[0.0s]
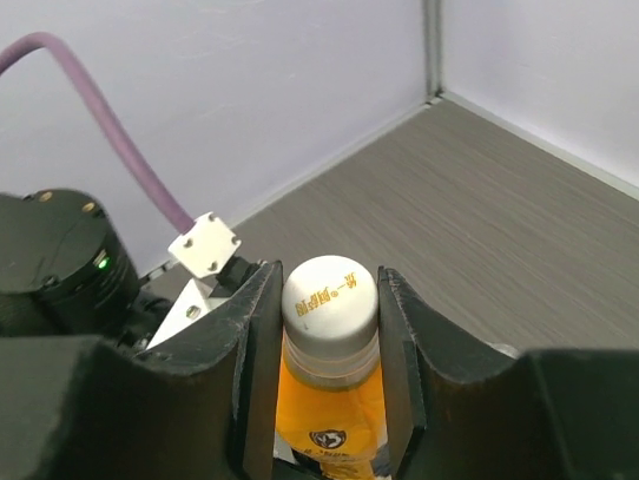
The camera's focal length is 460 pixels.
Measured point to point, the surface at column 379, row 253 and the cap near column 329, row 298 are 22.3 inches apart.
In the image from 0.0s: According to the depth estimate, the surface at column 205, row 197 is 31.8 inches from the camera.
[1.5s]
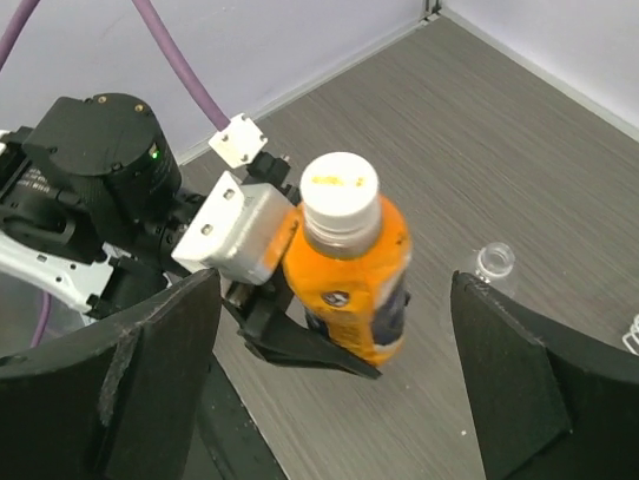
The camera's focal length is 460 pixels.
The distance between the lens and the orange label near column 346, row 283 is 7.8 inches.
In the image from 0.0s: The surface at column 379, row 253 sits 27.1 inches from the camera.
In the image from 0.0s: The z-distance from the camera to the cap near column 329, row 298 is 5.1 inches.
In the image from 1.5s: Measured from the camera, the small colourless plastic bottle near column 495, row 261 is 16.5 inches away.
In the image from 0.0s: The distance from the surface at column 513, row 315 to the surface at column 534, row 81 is 16.2 inches.
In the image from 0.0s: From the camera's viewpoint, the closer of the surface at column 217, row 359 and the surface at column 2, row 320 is the surface at column 217, row 359.
